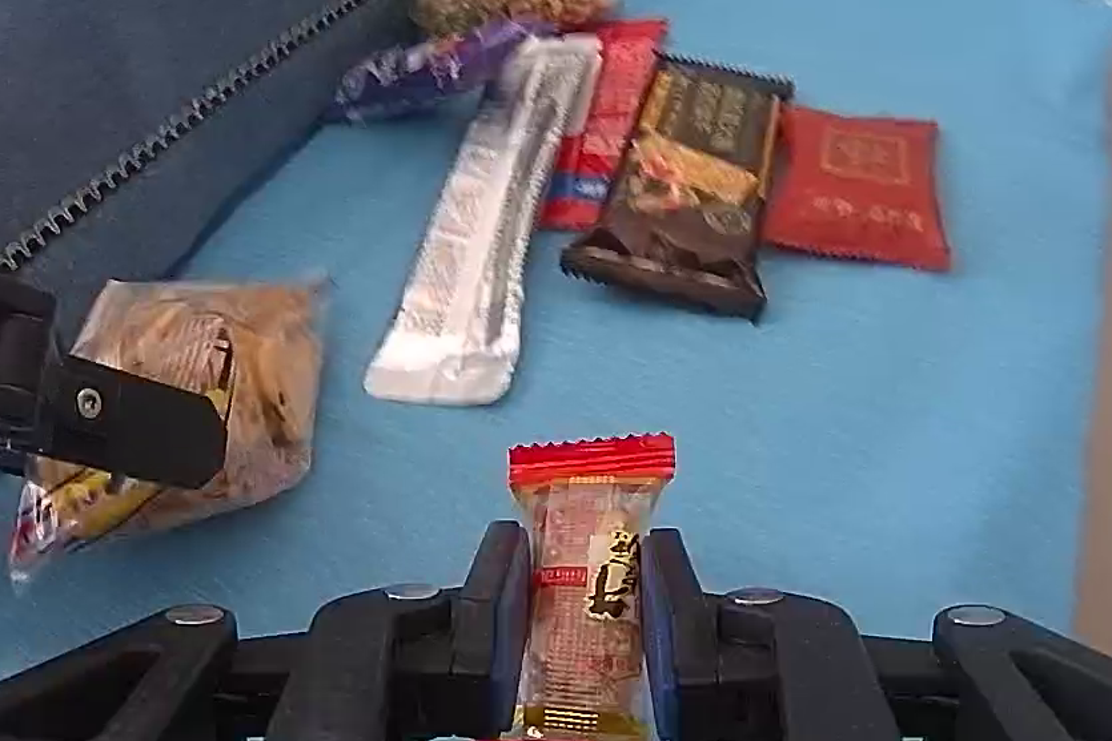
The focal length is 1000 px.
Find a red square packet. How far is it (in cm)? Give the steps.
Location: (859, 178)
Edges: (782, 174), (936, 196)
Size in the image = √((936 - 782)² + (196 - 174)²) = 156 px
Physical size ≈ 5.0 cm
Depth = focal length · physical size / size in the image = 1000 · 5.0 / 156 = 32.1 cm
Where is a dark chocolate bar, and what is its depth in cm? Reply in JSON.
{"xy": [674, 233], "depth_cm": 28.2}
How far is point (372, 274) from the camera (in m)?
0.305
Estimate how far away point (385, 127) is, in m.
0.378
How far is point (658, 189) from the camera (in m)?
0.293
